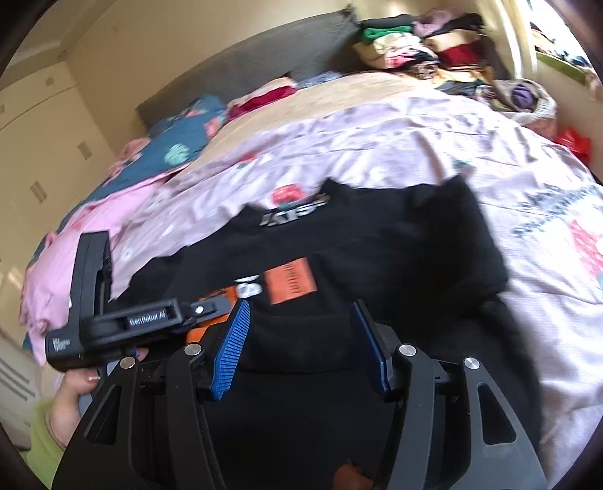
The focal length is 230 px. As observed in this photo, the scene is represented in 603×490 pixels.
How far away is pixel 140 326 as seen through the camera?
0.413ft

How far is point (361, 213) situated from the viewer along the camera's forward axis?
0.841 feet

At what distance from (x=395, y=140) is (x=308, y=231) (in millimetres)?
270

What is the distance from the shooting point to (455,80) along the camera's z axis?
35.40 inches

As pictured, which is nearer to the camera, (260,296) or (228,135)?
(260,296)

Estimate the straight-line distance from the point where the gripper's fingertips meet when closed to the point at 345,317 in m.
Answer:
0.070

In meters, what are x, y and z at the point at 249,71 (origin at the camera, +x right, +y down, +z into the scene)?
(-0.401, -1.408, 1.436)

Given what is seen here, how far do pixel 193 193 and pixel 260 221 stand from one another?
0.302 metres

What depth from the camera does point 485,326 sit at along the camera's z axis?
0.124 m

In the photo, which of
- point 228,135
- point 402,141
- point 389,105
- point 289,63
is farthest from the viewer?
point 289,63

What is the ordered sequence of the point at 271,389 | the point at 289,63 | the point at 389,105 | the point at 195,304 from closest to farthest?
the point at 271,389
the point at 195,304
the point at 389,105
the point at 289,63

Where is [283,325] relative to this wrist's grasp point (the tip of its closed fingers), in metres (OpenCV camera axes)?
(-0.015, 0.032, 0.064)

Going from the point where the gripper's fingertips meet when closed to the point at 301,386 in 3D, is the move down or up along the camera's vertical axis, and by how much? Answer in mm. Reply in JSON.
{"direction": "down", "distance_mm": 69}

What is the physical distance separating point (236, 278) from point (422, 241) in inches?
8.02

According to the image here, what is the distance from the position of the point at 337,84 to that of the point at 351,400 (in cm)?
143.4

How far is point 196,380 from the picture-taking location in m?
0.063

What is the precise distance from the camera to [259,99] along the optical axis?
1346 mm

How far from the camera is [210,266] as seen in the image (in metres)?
0.292

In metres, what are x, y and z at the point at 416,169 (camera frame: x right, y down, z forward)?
(0.169, -0.112, 0.292)

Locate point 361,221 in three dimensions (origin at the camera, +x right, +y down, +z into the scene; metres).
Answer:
(0.068, -0.028, 0.249)

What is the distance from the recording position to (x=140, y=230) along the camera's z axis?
51.9 centimetres

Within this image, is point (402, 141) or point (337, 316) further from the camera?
point (402, 141)

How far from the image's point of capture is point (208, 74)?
143.9cm

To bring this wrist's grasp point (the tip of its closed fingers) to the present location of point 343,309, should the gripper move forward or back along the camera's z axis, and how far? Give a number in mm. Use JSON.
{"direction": "forward", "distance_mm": 60}

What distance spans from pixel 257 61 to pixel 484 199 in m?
1.930

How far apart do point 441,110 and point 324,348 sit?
0.570m

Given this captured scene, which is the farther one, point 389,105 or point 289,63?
point 289,63
